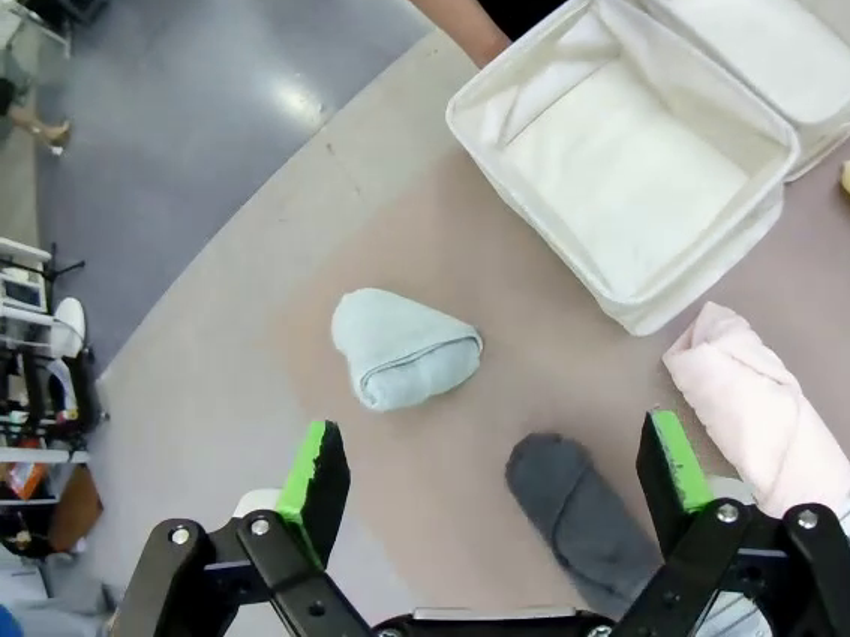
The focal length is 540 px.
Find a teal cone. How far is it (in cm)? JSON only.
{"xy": [407, 349], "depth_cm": 50.2}
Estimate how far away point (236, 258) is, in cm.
193.6
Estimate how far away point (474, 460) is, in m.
0.56
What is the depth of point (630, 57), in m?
0.52
